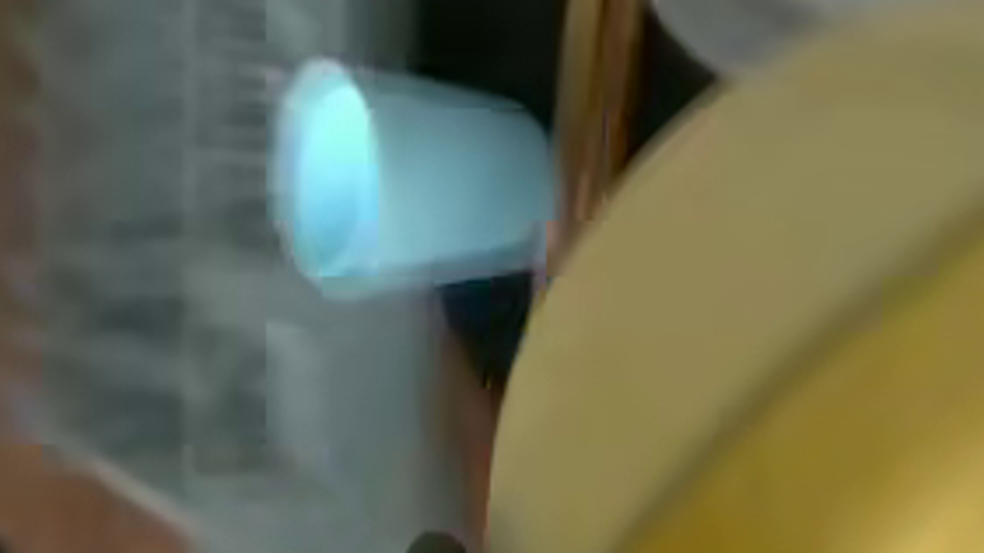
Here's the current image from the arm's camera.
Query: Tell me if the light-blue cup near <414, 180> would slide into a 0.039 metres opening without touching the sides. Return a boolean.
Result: False
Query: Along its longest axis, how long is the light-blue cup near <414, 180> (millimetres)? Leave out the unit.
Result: 108
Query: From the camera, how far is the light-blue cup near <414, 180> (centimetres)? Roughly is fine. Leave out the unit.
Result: 38
